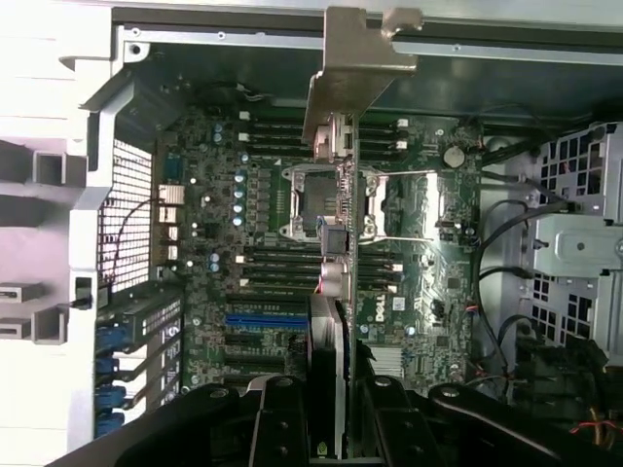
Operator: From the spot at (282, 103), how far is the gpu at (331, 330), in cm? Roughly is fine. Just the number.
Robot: 28
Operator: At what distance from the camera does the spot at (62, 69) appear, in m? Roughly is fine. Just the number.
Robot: 0.39
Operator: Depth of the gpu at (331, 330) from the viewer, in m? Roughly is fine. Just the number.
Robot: 0.13
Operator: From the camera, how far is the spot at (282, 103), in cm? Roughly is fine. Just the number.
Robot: 36
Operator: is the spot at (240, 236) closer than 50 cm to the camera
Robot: yes
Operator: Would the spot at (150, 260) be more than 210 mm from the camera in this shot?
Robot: yes
